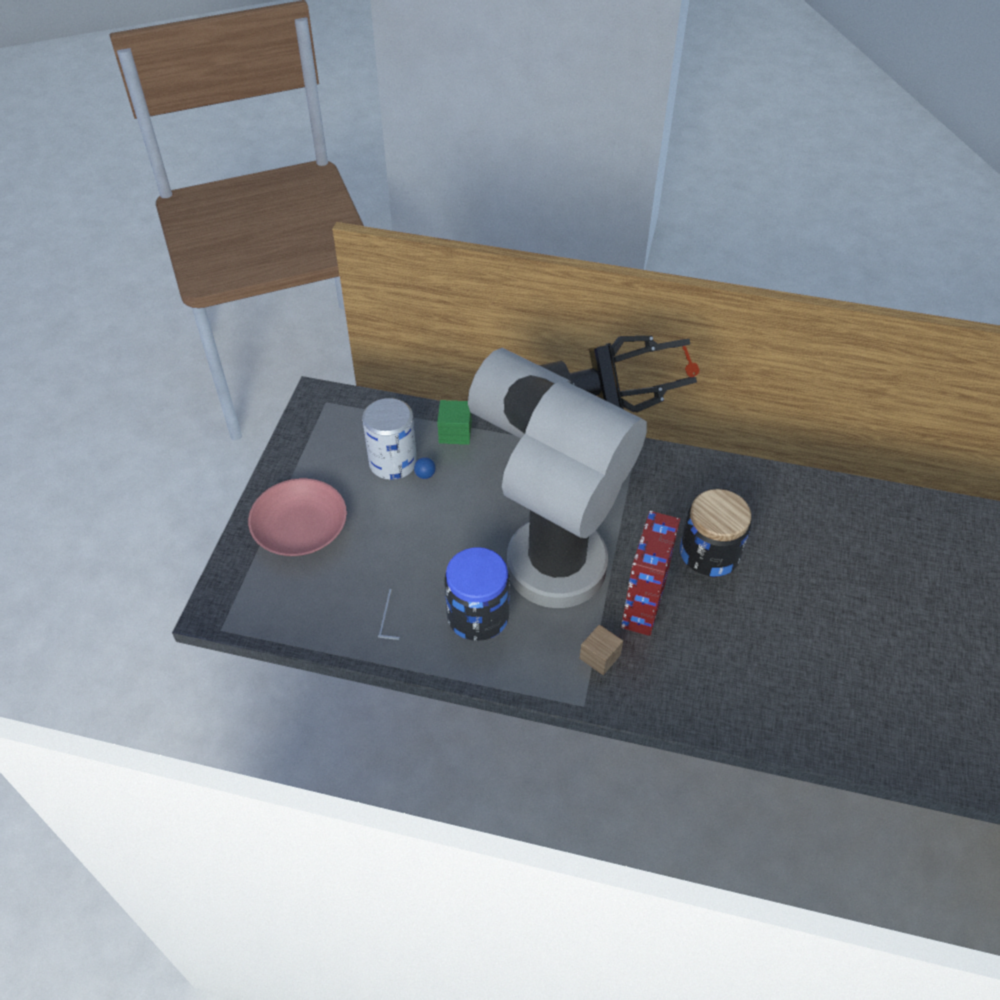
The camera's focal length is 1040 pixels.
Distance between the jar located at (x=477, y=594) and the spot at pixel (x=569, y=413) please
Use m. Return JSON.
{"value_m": 0.26}

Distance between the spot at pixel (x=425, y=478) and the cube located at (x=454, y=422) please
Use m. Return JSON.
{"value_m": 0.10}

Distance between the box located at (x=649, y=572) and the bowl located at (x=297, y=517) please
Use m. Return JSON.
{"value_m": 0.55}

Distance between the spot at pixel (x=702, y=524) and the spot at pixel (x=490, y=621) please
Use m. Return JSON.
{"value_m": 0.32}

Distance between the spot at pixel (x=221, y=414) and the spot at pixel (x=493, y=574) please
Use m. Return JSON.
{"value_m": 1.51}

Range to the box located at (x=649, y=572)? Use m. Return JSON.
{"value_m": 1.32}

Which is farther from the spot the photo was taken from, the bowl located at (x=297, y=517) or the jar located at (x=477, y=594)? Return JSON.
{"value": "bowl"}

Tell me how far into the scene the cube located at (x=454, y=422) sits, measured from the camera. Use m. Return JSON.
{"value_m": 1.61}

